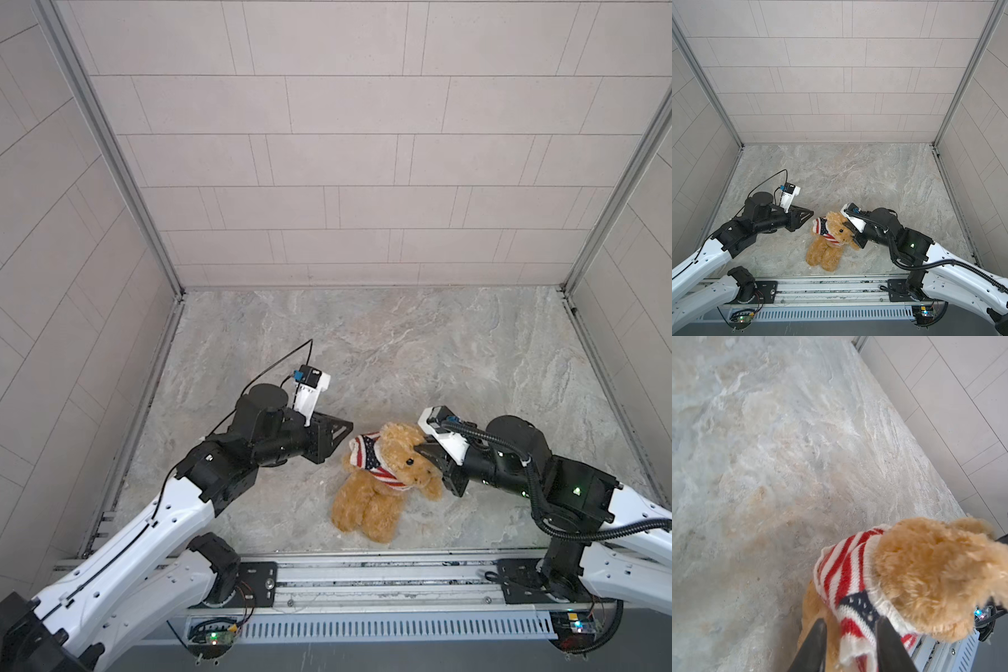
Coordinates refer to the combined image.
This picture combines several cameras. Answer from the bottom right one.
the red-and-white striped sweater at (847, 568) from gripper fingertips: 7.4 cm
